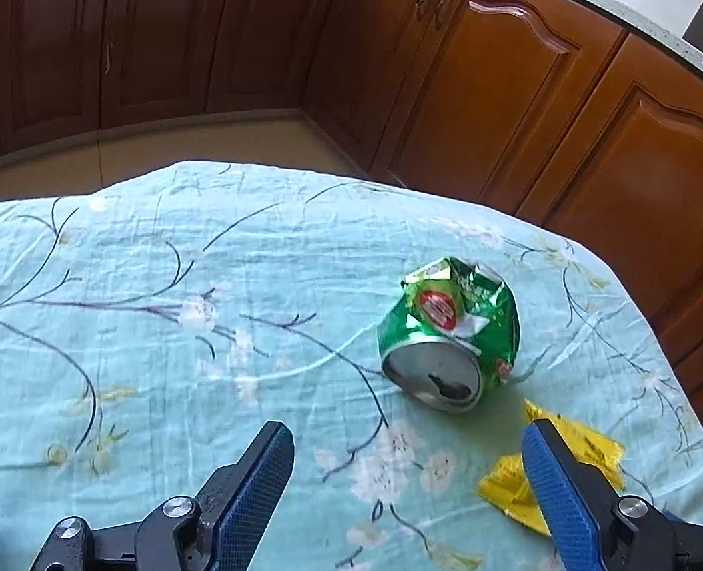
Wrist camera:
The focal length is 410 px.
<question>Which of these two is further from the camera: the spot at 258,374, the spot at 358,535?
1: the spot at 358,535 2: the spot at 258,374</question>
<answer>2</answer>
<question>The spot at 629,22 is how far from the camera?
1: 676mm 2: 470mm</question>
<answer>2</answer>
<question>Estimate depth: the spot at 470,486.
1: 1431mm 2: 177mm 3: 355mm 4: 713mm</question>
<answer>2</answer>
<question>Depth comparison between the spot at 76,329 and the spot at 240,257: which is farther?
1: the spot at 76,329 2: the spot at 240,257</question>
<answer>2</answer>
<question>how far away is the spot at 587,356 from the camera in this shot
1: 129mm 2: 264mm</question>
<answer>2</answer>
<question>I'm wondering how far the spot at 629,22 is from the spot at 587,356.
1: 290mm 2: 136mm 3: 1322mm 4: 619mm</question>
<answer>4</answer>
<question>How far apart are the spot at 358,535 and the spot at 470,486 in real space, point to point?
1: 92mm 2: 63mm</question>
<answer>2</answer>
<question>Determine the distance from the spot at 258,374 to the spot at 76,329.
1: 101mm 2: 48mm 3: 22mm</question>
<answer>1</answer>
